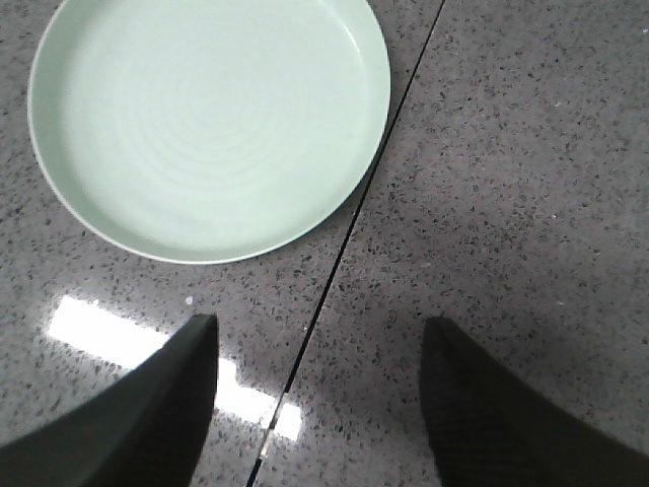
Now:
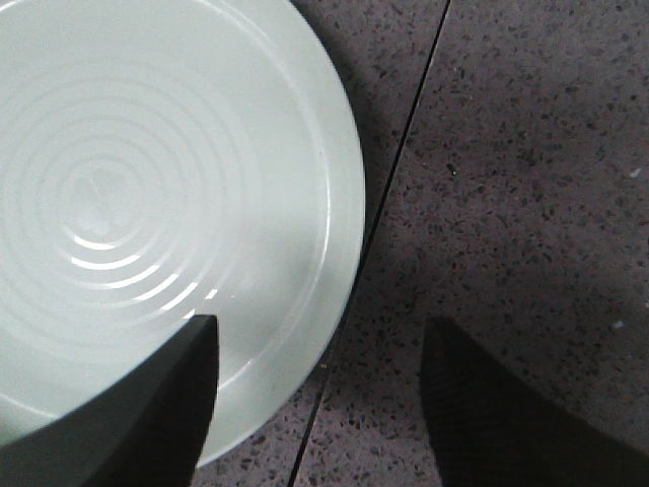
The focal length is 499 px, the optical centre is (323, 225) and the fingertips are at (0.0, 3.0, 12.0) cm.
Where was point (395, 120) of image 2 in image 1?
[409, 63]
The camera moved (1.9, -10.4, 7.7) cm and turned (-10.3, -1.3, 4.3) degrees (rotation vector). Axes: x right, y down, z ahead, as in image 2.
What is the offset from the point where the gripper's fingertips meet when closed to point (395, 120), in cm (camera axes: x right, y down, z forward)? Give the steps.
In image 1: (409, 63)
Lens distortion: small
Corrected for the turn = (409, 63) rotated by (10.3, 1.3, -4.3) degrees = (411, -52)
Shift in y = -52 − 120 = -172 px
Pixels from centre = -52 − 225 = -277 px
Depth = (focal length × move down − pixels from centre × move ahead) ÷ shift = (499 × (-10.4) − (-277) × 7.7) ÷ (-172) = (-5189.6 − (-2132.9)) ÷ (-172) = -3056.7 ÷ (-172) = 17.8 cm
Right of the camera = (x − centre x) × depth ÷ focal length = (395 − 323) × 17.8 ÷ 499 = 2.6 cm
Down from the camera = (y − centre y) × depth ÷ focal length = (120 − 225) × 17.8 ÷ 499 = -3.7 cm
From the fingertips = (right, down, depth) − fingertips = (2.6, -3.7, 17.8) − (0.0, 3.0, 12.0) = (2.6, -6.7, 5.8) cm
Is that point where the fingertips would close? no
